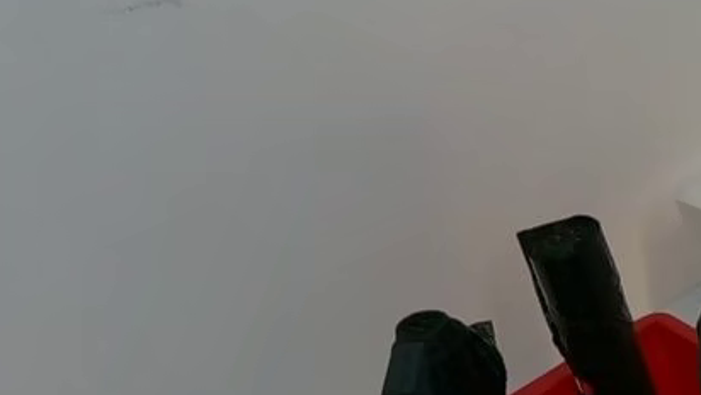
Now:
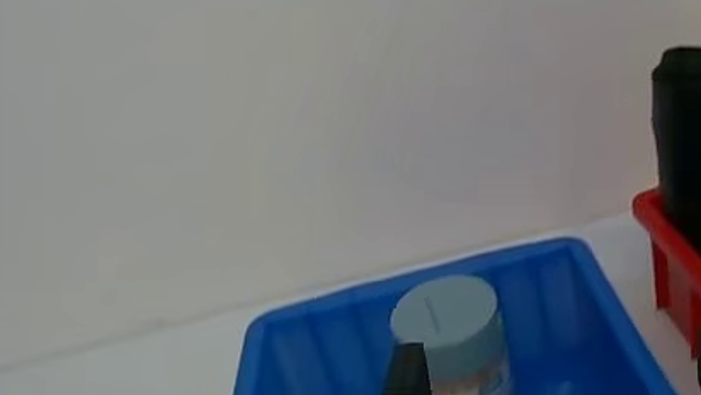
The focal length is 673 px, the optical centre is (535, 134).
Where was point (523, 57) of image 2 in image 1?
[297, 324]
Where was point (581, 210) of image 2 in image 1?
out of view
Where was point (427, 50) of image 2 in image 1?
[189, 350]
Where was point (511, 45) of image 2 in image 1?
[281, 317]
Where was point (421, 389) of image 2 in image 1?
on the gripper
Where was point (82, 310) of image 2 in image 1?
out of view
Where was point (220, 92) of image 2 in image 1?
out of view
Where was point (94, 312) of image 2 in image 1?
out of view
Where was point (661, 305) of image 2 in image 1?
out of view
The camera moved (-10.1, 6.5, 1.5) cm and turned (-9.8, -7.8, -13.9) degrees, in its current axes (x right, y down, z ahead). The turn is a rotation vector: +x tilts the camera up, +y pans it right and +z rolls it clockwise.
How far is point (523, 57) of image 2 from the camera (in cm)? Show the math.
Match in image 1: (297, 324)
Lens distortion: small
Corrected for the turn = (297, 324) rotated by (9.8, 7.8, 13.9) degrees = (378, 153)
Parallax in x = 378 - 523 = -145 px
Pixels from centre = 378 - 535 = -157 px
Depth = (focal length * move right - pixels from centre * move ahead) / parallax = (673 * (-10.1) - (-157) * 1.5) / (-145) = (-6797.3 - (-235.5)) / (-145) = -6561.8 / (-145) = 45.3 cm
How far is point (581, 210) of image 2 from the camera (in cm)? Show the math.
Match in image 1: out of view, so can't triangulate
Estimated depth ≈ 50.7 cm
